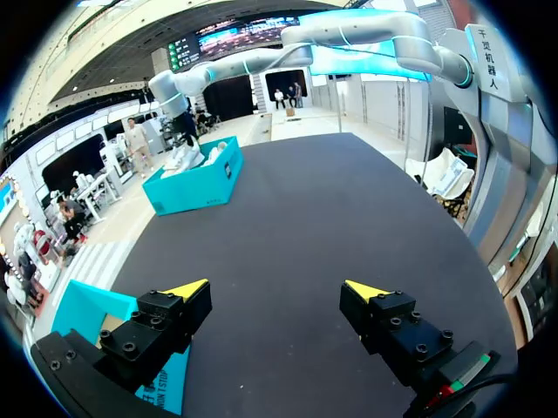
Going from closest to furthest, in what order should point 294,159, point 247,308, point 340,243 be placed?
1. point 247,308
2. point 340,243
3. point 294,159

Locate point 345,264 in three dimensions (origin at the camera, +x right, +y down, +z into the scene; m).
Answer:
(0.131, 0.096, 0.325)

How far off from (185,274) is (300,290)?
254 millimetres

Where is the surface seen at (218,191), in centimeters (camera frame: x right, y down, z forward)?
(-18.0, -6.9, 54.4)

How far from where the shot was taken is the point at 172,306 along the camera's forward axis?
0.06 m

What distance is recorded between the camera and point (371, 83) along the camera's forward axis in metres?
3.27

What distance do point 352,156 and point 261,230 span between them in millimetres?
535

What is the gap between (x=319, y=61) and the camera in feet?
3.71

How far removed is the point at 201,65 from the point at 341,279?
0.78m

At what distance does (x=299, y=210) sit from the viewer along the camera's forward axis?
48.3 cm

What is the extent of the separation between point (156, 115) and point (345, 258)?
355.95 inches

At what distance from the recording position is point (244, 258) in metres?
0.38

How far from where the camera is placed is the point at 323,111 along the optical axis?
6.36 meters

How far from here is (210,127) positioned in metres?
6.75

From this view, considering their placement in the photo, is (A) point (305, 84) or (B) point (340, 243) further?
(A) point (305, 84)

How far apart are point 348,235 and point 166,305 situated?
1.241 ft

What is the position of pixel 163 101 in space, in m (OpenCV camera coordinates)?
(-0.414, -0.409, 0.485)

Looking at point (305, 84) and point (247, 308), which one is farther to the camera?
point (305, 84)

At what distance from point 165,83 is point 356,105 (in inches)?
223.09

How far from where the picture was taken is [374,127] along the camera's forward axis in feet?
13.13

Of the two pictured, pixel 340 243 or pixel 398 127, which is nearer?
pixel 340 243

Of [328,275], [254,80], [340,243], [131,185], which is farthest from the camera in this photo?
[254,80]

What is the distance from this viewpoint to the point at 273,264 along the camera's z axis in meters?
0.36
